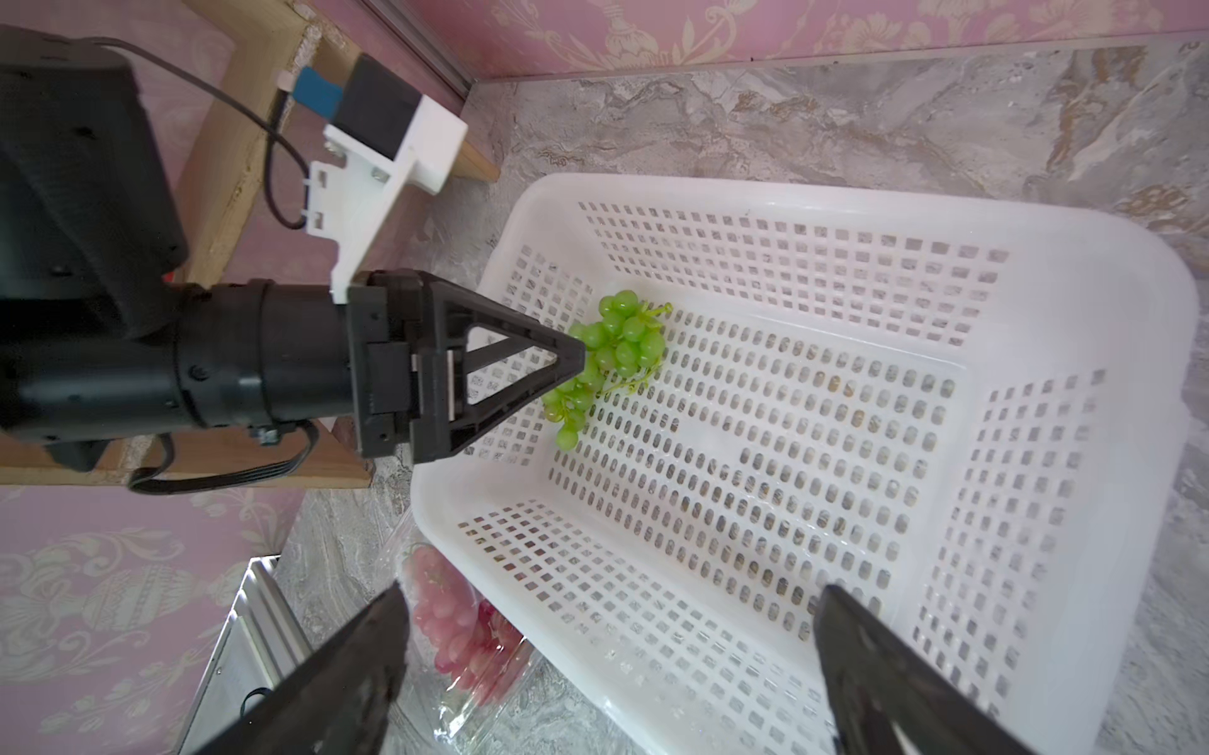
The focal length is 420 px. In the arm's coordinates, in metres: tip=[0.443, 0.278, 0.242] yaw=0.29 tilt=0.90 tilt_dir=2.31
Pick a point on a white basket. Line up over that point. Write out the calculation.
White basket: at (904, 426)
Going straight down, the gripper lands at: (773, 553)
Offset right in the image ≈ 0.084 m
Offset up in the image ≈ 0.070 m
Image right, in the arm's axes = (cos(yaw), sin(yaw)) = (cos(0.29), sin(0.29)) = (0.958, 0.286)
Image up, in the arm's axes = (-sin(yaw), cos(yaw)) = (-0.286, 0.958)
Move = offset right × image right + offset up × image up = 0.084 × (0.958, 0.286) + 0.070 × (-0.286, 0.958) = (0.060, 0.091) m
New position = tip + move = (0.443, 0.278) + (0.060, 0.091) = (0.503, 0.369) m
Distance to move = √(0.060² + 0.091²) = 0.109 m
Lined up before the move (within 0.02 m)? 0.109 ≥ 0.02, so no
